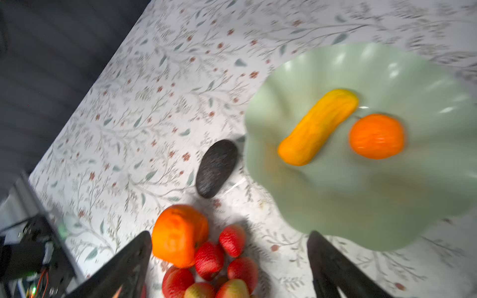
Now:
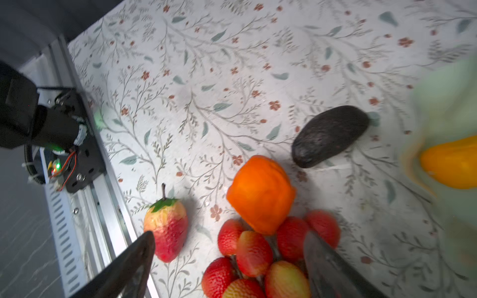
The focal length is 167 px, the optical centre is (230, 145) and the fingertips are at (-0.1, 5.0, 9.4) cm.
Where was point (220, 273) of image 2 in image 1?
out of view
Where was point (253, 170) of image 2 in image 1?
[161, 222]
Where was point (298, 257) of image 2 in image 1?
[210, 275]
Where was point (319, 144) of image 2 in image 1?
[207, 177]
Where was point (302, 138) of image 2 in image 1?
[198, 178]
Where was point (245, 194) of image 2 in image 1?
[158, 245]
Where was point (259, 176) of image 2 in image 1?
[164, 226]
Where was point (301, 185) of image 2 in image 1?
[218, 210]
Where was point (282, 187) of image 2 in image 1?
[181, 226]
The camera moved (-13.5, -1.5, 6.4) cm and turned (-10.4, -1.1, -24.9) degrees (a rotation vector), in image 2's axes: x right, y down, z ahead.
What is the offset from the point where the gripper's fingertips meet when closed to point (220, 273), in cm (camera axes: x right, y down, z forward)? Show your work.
In image 1: out of view, so can't triangulate
Depth by eye ≈ 16.5 cm
Right of the camera ≈ -1.0 cm
Down from the camera ≈ 11.9 cm
From the fingertips = (right, down, depth) - fingertips = (-1.0, 11.9, 16.5) - (-0.1, 5.0, 9.4) = (-0.9, 6.9, 7.1) cm
Would the fingertips close on that exact spot? no
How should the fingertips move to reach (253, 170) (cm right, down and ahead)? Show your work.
In image 1: (161, 222)
Lens distortion: small
Without the rotation = (161, 222) rotated by (10.4, 1.1, 24.9) degrees = (150, 155)
Parallax in x = 150 - 253 = -103 px
Pixels from centre = 150 - 230 = -80 px
Depth = (focal length * move right - pixels from centre * move ahead) / parallax = (167 * (-13.5) - (-80) * 6.4) / (-103) = (-2254.5 - (-512)) / (-103) = -1742.5 / (-103) = 16.9 cm
Right of the camera ≈ 2.4 cm
Down from the camera ≈ 2.3 cm
From the fingertips = (right, down, depth) - fingertips = (2.4, 2.3, 16.9) - (-0.1, 5.0, 9.4) = (2.5, -2.7, 7.5) cm
Would the fingertips close on that exact spot? no
